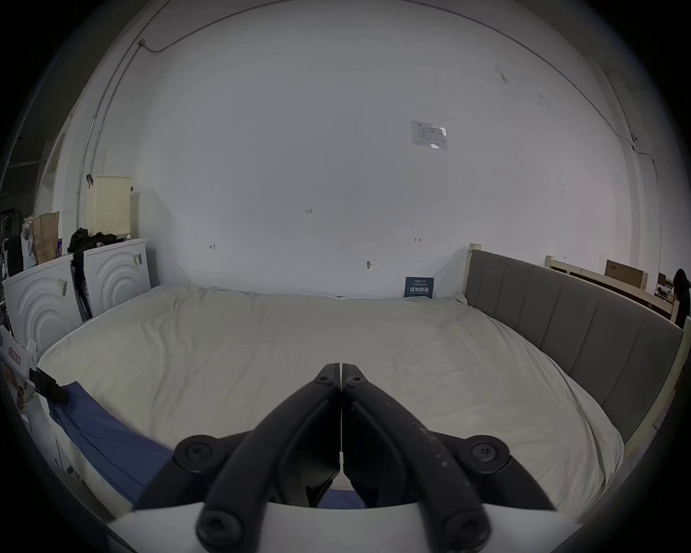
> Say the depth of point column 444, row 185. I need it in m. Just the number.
1.02
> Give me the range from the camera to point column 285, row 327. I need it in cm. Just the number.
73
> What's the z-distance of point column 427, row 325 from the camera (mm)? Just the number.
764
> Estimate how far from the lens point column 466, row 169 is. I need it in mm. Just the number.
991
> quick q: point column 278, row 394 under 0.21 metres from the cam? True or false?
false
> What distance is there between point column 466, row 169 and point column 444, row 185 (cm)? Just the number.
20
